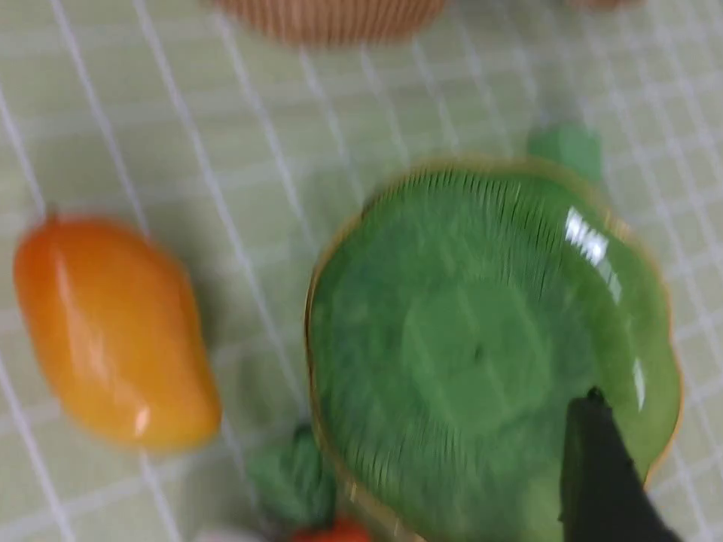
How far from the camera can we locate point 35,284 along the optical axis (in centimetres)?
29.7

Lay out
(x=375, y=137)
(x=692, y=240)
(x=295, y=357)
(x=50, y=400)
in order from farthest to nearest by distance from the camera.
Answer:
(x=692, y=240)
(x=375, y=137)
(x=295, y=357)
(x=50, y=400)

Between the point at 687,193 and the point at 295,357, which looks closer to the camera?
the point at 295,357

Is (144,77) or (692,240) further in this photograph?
(692,240)

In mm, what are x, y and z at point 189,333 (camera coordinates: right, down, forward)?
(-78, 29, 319)

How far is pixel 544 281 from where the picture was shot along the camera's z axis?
0.441m

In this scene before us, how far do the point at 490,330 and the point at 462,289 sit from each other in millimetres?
32

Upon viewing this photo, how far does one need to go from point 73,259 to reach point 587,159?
0.366 metres

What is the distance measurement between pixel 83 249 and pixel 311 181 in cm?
14.8

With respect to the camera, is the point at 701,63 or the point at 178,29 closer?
the point at 178,29

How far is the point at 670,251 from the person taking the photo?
1.710ft

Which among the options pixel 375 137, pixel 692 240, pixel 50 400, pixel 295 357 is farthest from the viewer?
pixel 692 240

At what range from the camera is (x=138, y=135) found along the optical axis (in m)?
0.382

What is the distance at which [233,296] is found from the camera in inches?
14.66

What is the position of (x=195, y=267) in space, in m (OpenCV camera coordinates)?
(-0.087, -0.002, 0.369)

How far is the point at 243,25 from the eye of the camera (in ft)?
1.378

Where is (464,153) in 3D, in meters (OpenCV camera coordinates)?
(0.071, -0.081, 0.467)

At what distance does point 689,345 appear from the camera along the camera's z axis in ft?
1.646

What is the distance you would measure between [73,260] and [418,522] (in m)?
0.222

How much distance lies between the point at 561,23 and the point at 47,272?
43.1 centimetres

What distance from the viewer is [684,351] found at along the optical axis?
1.633 ft

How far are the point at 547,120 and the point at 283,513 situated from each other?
342mm

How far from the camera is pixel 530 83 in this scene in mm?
513
